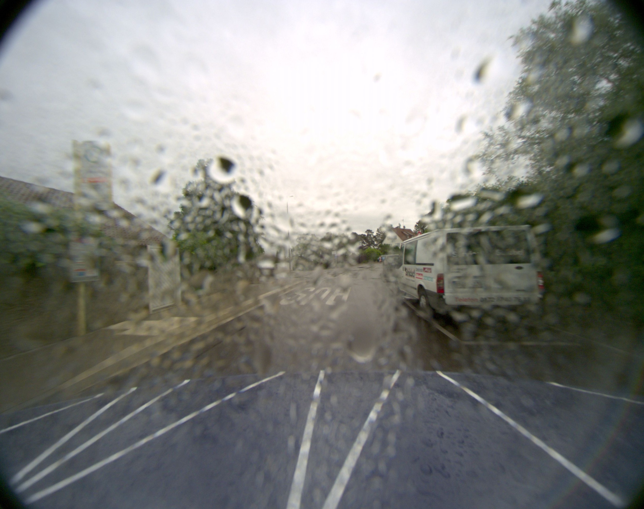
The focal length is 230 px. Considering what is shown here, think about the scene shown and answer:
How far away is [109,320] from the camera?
4.89 meters

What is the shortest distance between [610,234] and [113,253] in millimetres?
10953

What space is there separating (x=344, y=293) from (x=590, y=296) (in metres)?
7.03

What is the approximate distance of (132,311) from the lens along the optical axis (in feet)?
17.9

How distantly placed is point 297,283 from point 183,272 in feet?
20.8

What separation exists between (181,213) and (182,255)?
3094 millimetres

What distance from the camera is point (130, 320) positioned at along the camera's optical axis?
17.6ft

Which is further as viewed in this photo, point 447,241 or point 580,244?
point 580,244

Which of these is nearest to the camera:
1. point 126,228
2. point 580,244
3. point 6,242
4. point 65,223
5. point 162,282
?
point 6,242

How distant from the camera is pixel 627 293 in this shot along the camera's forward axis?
4.44 metres

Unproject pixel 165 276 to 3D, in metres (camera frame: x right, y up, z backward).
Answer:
(-4.71, -0.57, -6.73)

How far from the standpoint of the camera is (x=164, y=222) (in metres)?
9.69

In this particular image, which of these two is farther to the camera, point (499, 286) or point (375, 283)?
point (375, 283)

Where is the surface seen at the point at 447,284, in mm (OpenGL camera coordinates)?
(2348, -528, -4272)

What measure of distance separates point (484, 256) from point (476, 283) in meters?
0.52

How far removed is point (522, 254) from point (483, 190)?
367 inches

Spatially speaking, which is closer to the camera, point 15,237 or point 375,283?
point 15,237

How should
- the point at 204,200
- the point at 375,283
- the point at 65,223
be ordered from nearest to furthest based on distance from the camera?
the point at 65,223 → the point at 204,200 → the point at 375,283

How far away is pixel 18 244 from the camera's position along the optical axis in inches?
134

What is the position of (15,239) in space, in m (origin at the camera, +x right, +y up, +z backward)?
(-4.49, 0.26, -3.30)

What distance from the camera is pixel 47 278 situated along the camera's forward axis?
3873 mm

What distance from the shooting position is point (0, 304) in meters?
3.32

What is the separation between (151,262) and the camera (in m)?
6.26
